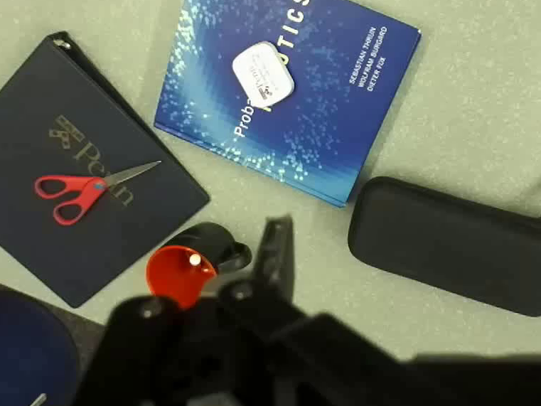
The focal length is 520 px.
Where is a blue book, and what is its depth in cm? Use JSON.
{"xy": [329, 97], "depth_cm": 54.0}
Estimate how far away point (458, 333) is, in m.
0.649
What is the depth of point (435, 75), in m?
0.546
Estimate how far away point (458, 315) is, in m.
0.640
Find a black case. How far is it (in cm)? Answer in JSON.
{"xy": [461, 247], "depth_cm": 54.9}
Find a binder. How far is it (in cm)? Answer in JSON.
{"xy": [84, 254], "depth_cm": 70.0}
